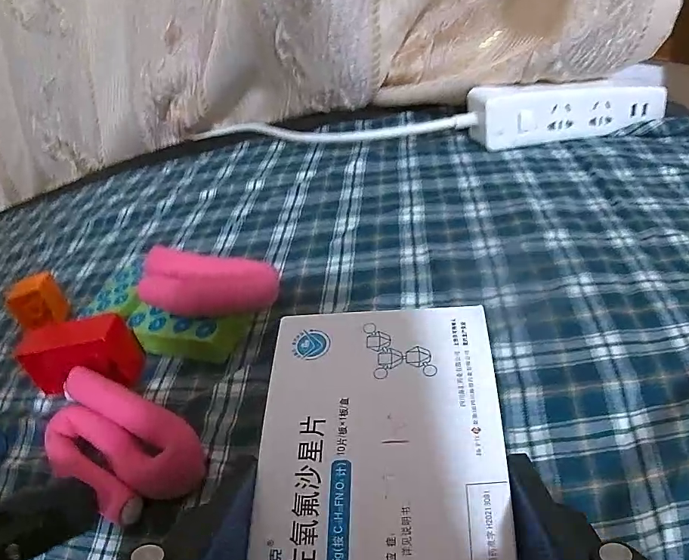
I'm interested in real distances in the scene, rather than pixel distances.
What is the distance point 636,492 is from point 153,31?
499 mm

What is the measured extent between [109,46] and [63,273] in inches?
9.97

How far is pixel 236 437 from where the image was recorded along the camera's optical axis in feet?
0.54

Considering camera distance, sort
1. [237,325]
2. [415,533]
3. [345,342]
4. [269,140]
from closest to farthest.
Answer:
[415,533] → [345,342] → [237,325] → [269,140]

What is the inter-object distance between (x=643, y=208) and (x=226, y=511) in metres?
0.27

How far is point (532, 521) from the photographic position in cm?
8.0

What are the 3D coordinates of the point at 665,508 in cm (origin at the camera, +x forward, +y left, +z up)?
(10.7, -10.0, -6.9)

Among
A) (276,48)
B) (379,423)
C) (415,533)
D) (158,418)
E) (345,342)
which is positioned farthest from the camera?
(276,48)

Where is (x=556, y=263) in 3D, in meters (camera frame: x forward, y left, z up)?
(0.210, -0.102, 0.010)

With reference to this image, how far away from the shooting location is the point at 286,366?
130 millimetres

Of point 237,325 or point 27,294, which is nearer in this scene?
point 237,325

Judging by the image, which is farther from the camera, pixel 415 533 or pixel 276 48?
pixel 276 48

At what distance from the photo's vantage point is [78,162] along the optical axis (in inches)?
19.42

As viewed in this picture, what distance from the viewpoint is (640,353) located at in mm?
156

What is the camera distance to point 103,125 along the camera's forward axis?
457 mm

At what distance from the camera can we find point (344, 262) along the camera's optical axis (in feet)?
0.80

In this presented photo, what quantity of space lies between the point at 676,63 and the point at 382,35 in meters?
0.32

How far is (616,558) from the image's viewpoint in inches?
2.42

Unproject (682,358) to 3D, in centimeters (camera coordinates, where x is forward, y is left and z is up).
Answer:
(14.9, -13.5, -2.7)

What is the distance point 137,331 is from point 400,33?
30.7 centimetres

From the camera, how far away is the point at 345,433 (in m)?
0.11

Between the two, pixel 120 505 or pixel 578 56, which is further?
pixel 578 56

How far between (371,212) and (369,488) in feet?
0.66
